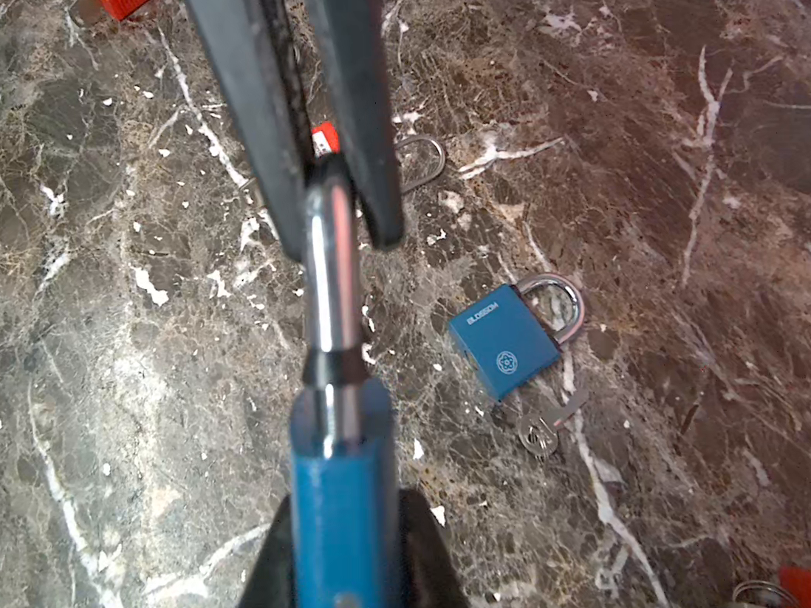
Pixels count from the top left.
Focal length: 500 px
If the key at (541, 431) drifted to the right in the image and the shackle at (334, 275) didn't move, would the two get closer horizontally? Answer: No.
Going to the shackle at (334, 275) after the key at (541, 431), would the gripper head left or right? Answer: Left.
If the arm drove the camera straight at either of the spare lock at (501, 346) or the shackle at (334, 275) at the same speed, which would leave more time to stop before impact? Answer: The spare lock.
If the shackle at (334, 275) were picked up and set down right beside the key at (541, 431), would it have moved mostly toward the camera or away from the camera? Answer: Away from the camera.
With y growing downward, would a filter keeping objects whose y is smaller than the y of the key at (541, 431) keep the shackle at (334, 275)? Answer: Yes.
